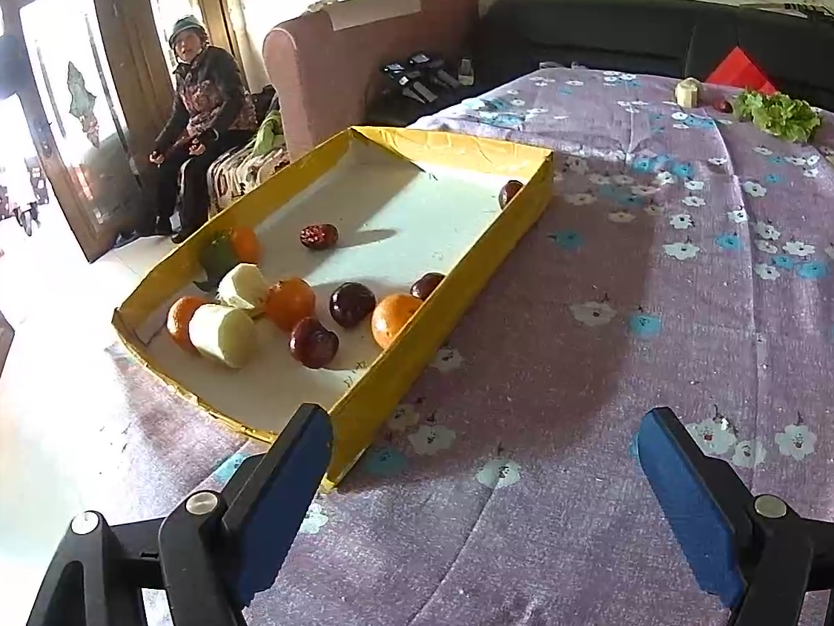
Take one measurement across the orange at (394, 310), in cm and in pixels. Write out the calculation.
True span ≈ 3.1 cm
Opposite edges: (373, 337), (408, 294)
Span in pixels = √((408 − 373)² + (337 − 294)²) = 55 px
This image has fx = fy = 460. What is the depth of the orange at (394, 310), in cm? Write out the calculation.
Depth = focal length × true span ÷ span in pixels = 460 × 3.1 ÷ 55 = 25.9 cm
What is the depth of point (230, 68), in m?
1.821
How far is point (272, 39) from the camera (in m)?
1.157
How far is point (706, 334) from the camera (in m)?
0.250
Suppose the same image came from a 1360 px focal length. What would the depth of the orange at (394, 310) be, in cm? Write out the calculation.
Depth = focal length × true span ÷ span in pixels = 1360 × 3.1 ÷ 55 = 76.7 cm
